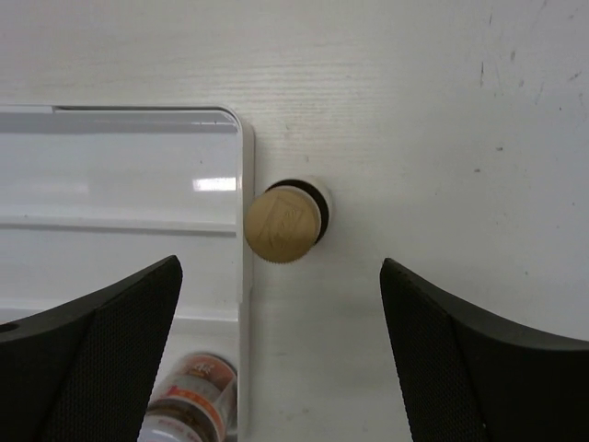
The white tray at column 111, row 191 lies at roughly 28.7 cm from the camera.
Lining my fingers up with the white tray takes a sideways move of 14.1 cm to the left.
